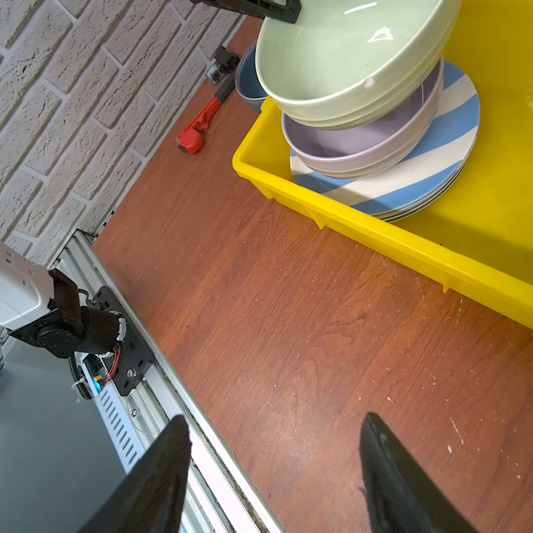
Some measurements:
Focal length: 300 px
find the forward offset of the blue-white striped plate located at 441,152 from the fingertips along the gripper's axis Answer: Roughly 9.6 inches ahead of the tips.
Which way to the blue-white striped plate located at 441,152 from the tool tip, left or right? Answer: Should be right.
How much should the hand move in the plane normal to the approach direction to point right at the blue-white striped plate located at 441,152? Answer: The gripper should go 6.6 inches right and 1.7 inches up.
